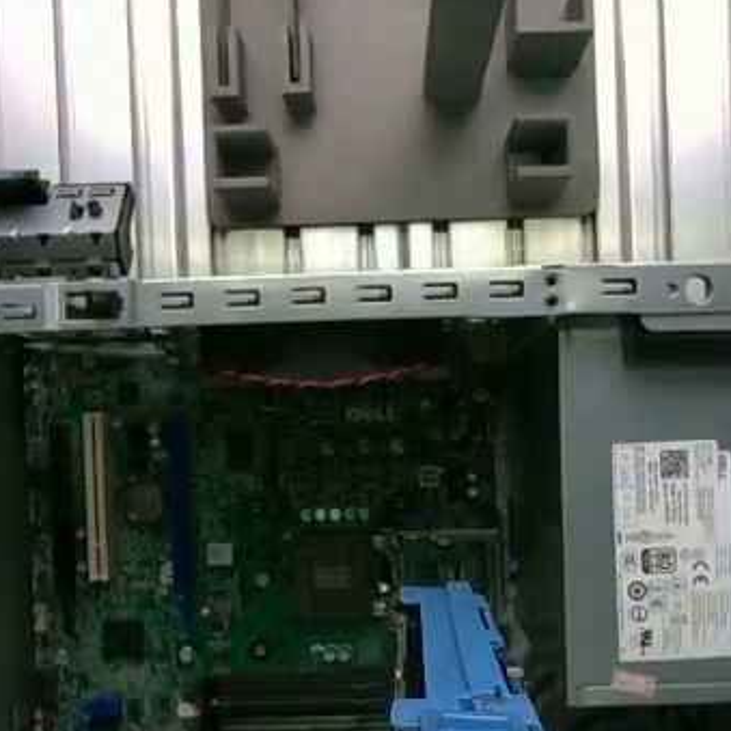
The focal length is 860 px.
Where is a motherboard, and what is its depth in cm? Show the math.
Position in the image: (233, 525)
Edges: (33, 577), (501, 577)
Size in the image = 501 - 33 = 468 px
True size ~ 24.2 cm
Depth = focal length * true size / size in the image = 860 * 24.2 / 468 = 44.5 cm
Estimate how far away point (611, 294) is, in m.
0.284
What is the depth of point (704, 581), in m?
0.301
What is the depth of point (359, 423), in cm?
44.0
